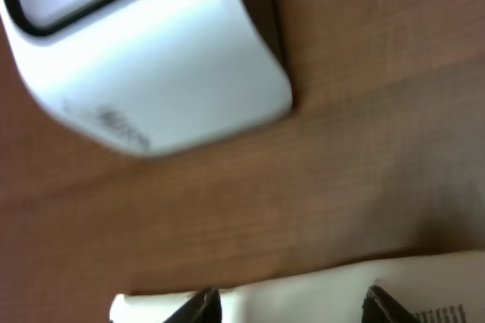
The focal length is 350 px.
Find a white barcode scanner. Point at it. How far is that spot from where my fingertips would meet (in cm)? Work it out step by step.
Where the fingertips would meet: pixel (289, 305), depth ~ 9.5 cm
White barcode scanner: pixel (150, 62), depth ~ 11.9 cm
Ahead = object depth - fingertip depth = 11.9 - 9.5 = 2.4 cm
Right of the fingertips ~ -4.8 cm
Down from the fingertips ~ -7.5 cm
Total distance = sqrt(ahead**2 + right**2 + down**2) = sqrt(2.4**2 + (-4.8)**2 + (-7.5)**2) = 9.2 cm
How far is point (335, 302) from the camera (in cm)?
12.1
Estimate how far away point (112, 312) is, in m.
0.16
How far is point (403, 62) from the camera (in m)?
0.13
